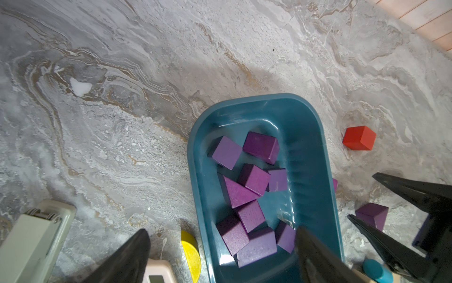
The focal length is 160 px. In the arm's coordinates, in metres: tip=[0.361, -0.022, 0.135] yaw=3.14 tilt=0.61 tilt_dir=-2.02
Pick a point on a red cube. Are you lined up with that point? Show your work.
Red cube: pixel (358, 137)
Going straight down, the gripper lands at: (205, 206)
Gap right in the image ≈ 0.262 m
Gap up in the image ≈ 0.070 m
Image right, in the arm's axes = (cos(yaw), sin(yaw)) = (cos(3.14), sin(3.14)) = (-1.000, 0.002)
Image up, in the arm's axes = (-sin(yaw), cos(yaw)) = (-0.002, -1.000)
Move = gap right × image right + gap up × image up = 0.262 × (-1.000, 0.002) + 0.070 × (-0.002, -1.000) = (-0.262, -0.069) m
Target = tip + move = (0.361, -0.022) + (-0.262, -0.069) = (0.099, -0.091) m
Length of the move = √((-0.262)² + (-0.069)²) = 0.271 m
Lined up (within 0.02 m)? 0.271 ≥ 0.02, so no
